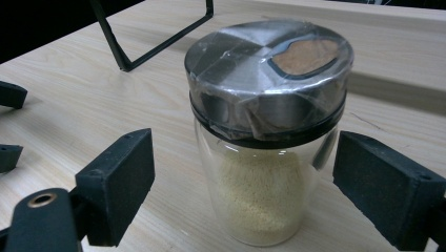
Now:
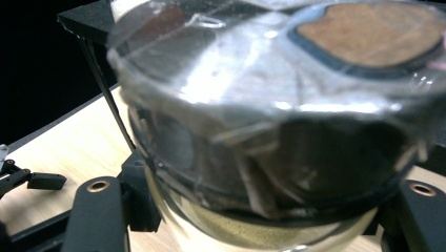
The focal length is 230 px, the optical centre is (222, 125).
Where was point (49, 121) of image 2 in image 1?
hidden
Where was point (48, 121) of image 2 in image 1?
hidden
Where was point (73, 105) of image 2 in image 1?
hidden
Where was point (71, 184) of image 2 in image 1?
[35, 102]
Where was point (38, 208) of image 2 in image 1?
out of view
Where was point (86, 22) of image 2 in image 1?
out of view
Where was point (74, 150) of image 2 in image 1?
[44, 73]
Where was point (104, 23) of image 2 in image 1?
out of view
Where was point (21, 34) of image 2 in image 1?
out of view
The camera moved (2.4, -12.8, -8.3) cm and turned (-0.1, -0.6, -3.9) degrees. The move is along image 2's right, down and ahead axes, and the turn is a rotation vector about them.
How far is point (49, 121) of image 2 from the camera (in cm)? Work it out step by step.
Match in image 1: hidden, so can't triangulate
Depth ≈ 108.4 cm
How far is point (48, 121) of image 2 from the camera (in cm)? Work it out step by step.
Match in image 1: hidden, so can't triangulate
Depth ≈ 108.1 cm
